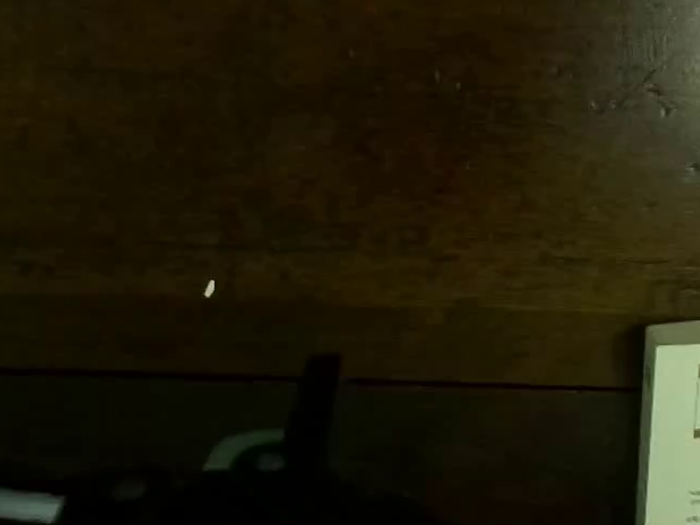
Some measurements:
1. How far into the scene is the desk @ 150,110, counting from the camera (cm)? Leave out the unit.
34.9
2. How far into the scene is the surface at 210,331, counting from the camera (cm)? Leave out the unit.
38.4
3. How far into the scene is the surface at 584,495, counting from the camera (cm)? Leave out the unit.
39.9
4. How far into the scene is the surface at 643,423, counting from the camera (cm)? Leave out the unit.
37.4
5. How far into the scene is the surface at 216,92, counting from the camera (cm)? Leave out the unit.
34.4
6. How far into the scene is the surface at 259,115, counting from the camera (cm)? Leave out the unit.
34.6
